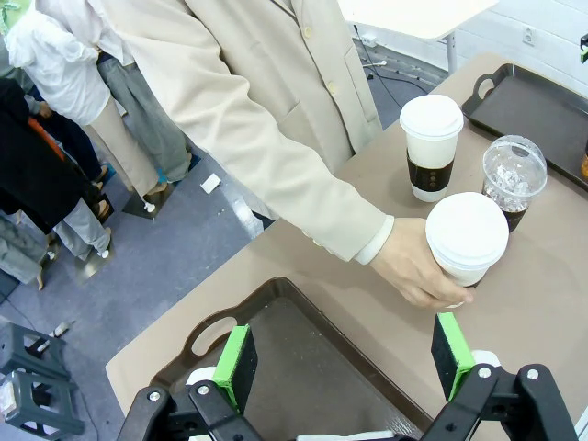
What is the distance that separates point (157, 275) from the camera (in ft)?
5.492

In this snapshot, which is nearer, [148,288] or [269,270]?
[269,270]

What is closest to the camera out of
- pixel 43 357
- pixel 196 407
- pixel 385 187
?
pixel 196 407

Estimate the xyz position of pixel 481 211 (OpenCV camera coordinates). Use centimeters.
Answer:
(18.6, -2.6, 30.6)

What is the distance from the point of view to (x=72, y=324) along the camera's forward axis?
1.651 meters

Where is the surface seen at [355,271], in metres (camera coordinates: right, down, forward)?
(0.081, 0.051, 0.487)

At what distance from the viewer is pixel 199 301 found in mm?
525

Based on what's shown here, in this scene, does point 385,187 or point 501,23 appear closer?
point 385,187

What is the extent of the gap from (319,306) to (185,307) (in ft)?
0.746

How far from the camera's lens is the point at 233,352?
0.114m

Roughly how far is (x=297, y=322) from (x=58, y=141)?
2337 mm

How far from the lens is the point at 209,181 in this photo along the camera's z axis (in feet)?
6.397

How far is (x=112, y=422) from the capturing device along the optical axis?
1.274 metres

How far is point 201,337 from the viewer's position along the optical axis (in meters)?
0.486

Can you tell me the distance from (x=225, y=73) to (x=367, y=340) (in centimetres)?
39.8

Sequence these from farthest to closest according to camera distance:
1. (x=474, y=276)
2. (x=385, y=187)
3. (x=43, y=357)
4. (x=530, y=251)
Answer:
1. (x=43, y=357)
2. (x=385, y=187)
3. (x=530, y=251)
4. (x=474, y=276)

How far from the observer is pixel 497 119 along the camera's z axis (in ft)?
1.837

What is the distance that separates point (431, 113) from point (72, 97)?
5.129ft

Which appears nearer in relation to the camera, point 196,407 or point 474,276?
point 196,407

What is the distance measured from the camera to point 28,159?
1.274 meters

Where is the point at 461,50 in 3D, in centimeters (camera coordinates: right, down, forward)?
(97.9, -113.5, 163.5)

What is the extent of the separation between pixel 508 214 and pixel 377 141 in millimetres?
313

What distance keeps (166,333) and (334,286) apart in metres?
0.289
